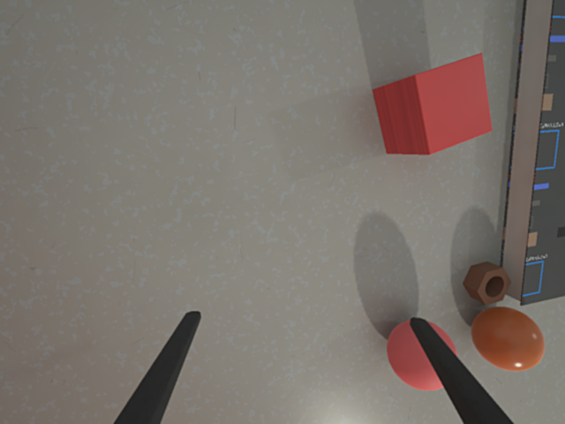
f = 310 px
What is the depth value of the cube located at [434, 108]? 0.155 m.
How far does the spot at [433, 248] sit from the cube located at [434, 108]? 0.105 m.
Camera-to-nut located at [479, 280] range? 0.221 m.
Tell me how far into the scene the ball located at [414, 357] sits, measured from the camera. 0.190 m.
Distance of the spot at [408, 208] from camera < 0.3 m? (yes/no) Yes.
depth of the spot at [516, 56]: 0.207 m.
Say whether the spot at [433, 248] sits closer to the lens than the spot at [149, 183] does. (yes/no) No.
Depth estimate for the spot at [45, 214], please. 0.157 m.
